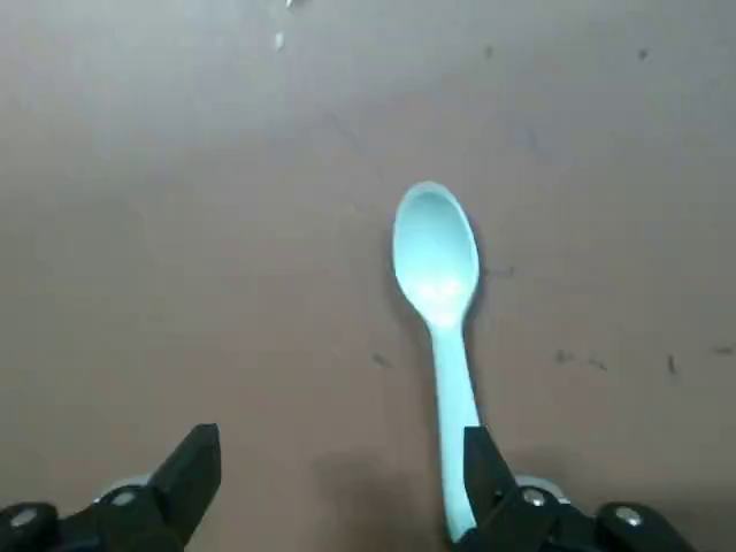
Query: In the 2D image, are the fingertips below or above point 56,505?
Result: Above.
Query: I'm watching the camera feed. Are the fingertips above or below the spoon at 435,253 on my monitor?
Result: Below.
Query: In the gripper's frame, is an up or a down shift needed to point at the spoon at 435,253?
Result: Up.
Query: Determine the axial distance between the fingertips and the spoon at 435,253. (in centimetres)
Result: Around 3.2 centimetres.
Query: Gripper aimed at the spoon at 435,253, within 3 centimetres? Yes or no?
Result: No.
